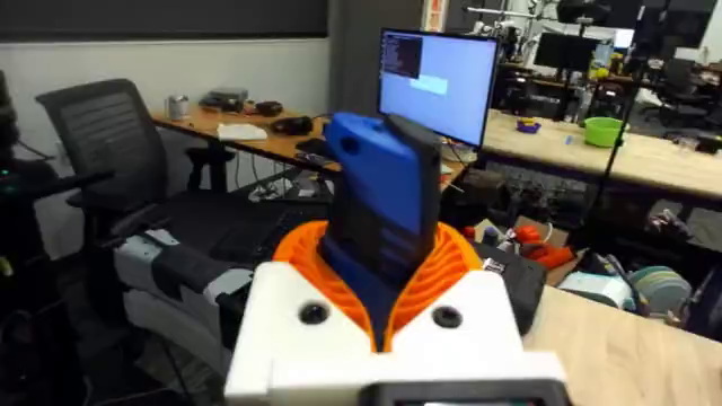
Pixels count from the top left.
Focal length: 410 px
what depth is the spot at pixel <169, 118> at
(in cm) Roughly is fine. Answer in JSON.
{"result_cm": 199}
Need to know the nearer one: the spot at pixel <519, 78> or the spot at pixel <428, 79>. Answer in JSON.
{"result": "spot at pixel <428, 79>"}
What's nearer the camera in this picture, the spot at pixel <500, 149> or the spot at pixel <573, 18>? Answer in JSON.
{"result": "spot at pixel <500, 149>"}
Of the spot at pixel <244, 247> and the spot at pixel <79, 290>, which has the smaller depth? Answer in JSON.
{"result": "spot at pixel <244, 247>"}
